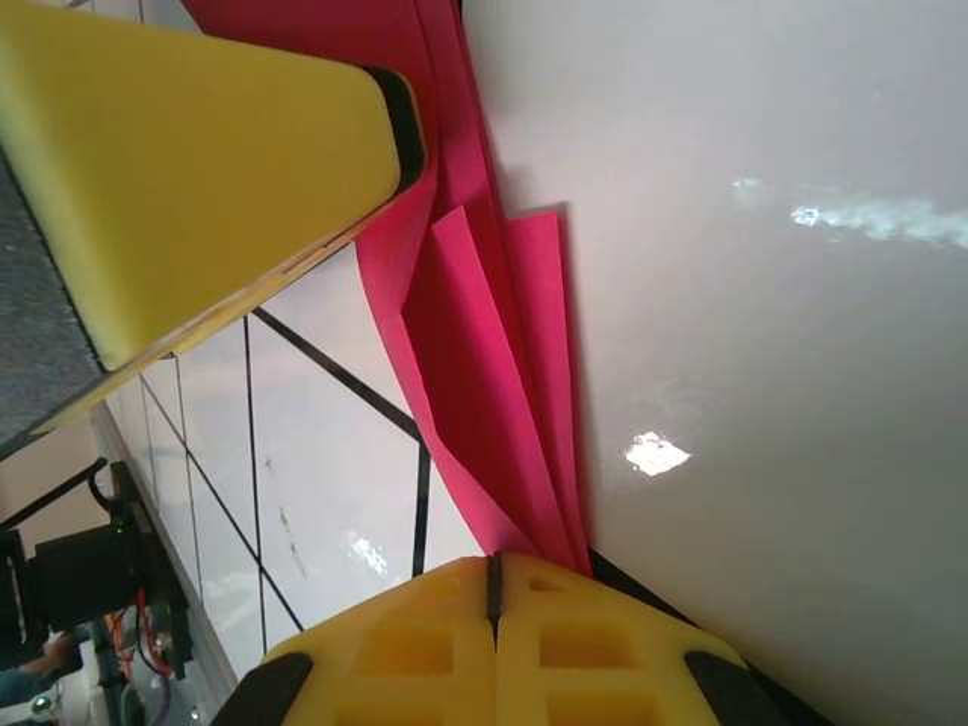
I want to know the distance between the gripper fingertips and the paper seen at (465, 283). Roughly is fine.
0.05 metres.

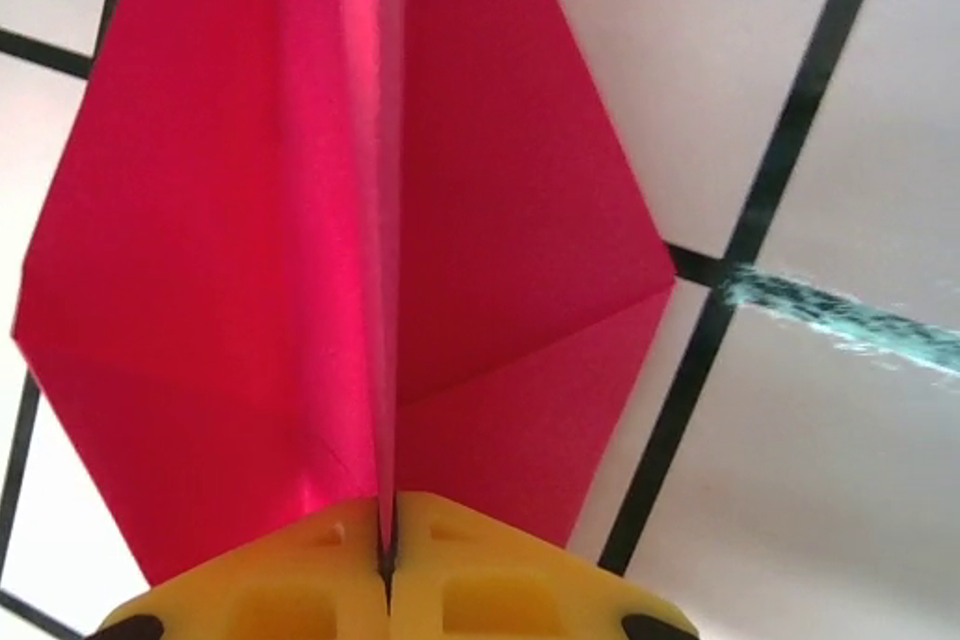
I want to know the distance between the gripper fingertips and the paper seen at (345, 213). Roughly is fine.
0.04 metres.

